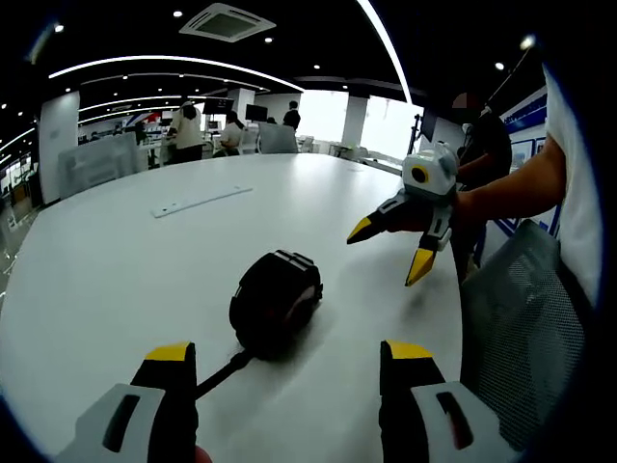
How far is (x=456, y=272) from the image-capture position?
0.337 m

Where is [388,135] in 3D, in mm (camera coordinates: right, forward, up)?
(2455, 4644, 2966)

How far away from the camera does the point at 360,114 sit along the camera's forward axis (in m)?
4.871

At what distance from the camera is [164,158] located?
262.5 cm

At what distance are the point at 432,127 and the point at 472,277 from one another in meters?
2.194

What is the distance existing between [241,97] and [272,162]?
21.406 ft

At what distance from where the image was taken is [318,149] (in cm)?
561.6

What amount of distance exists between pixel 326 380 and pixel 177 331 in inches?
5.99

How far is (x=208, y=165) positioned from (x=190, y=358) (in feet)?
3.118

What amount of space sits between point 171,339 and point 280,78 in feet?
21.389

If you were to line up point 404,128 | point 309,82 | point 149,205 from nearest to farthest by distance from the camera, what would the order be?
point 149,205 → point 404,128 → point 309,82

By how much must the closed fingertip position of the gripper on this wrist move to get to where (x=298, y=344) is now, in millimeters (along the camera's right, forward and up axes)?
(-3, 69, -40)

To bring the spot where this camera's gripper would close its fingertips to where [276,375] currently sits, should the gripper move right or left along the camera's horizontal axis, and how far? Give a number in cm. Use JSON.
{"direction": "left", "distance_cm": 2.3}

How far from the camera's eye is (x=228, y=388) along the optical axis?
5.26 inches

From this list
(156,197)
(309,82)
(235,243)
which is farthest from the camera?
(309,82)

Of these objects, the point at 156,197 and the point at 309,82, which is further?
the point at 309,82

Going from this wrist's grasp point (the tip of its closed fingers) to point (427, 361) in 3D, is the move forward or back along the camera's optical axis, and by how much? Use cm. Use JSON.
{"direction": "back", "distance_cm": 4.5}

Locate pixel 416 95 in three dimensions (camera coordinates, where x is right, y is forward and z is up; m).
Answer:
(3.171, 3.695, 3.952)

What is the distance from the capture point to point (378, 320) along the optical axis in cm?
22.1

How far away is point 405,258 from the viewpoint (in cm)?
35.4

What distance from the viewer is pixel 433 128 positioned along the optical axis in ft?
5.403

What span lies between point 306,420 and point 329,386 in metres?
0.039

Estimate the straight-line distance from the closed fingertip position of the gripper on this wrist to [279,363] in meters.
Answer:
0.072

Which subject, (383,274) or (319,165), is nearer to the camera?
(383,274)

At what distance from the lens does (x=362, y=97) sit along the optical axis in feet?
15.298

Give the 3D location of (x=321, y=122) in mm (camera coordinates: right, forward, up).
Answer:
(732, 5586, 3826)
